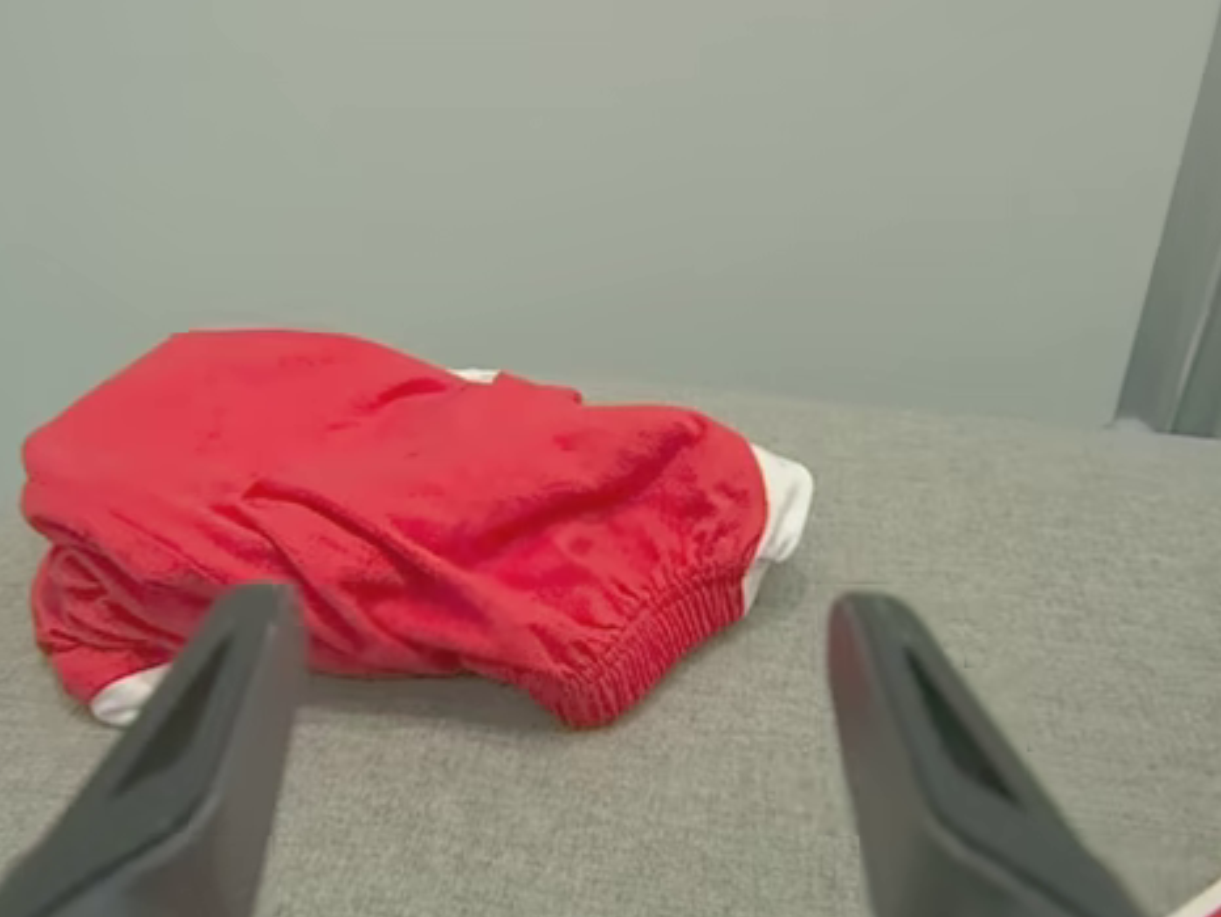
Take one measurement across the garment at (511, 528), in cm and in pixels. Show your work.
True size ≈ 19.1 cm
Endpoints: (32, 525), (800, 530)
Size in the image = √((800 - 32)² + (530 - 525)²) = 768 px
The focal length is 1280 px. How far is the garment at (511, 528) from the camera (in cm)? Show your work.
Distance from the camera = focal length · true size / size in the image = 1280 · 19.1 / 768 = 31.8 cm
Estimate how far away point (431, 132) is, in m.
0.754
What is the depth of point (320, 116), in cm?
76.2
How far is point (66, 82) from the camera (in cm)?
78.0
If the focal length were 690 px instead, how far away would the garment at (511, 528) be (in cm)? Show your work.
Distance from the camera = focal length · true size / size in the image = 690 · 19.1 / 768 = 17.2 cm
